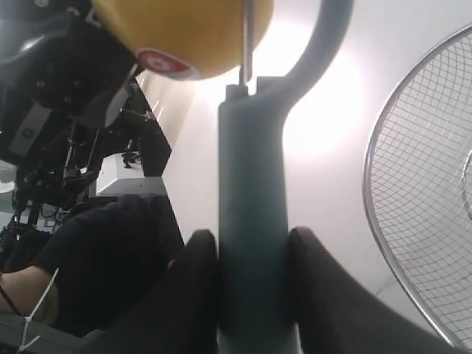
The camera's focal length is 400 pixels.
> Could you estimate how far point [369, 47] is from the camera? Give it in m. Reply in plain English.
Point [369, 47] sits 0.454 m from the camera.
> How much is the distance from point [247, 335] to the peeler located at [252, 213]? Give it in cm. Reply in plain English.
The direct distance between point [247, 335] and the peeler located at [252, 213] works out to 2.8 cm.
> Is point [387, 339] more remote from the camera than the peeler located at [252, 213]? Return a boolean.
false
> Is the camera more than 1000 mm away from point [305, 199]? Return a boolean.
false
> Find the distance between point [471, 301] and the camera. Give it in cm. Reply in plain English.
The estimated depth of point [471, 301] from the camera is 28.8 cm.
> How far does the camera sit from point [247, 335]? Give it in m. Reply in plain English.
Looking through the camera, point [247, 335] is about 0.097 m away.
